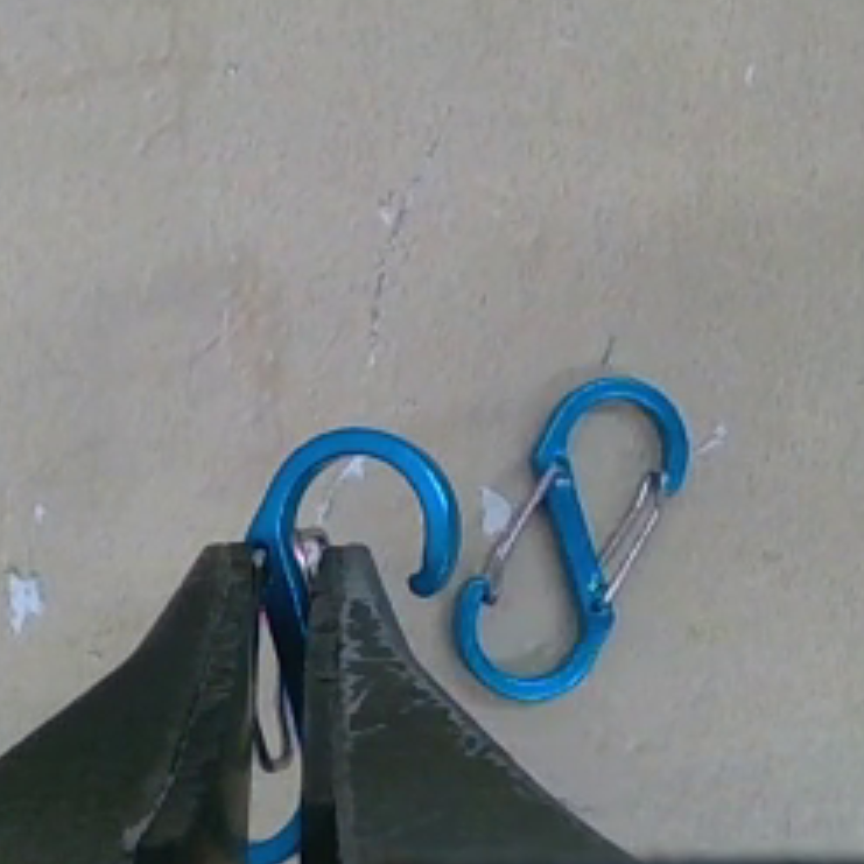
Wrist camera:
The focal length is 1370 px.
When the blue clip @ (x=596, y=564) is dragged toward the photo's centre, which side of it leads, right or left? Left.
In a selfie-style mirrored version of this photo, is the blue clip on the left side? Yes.
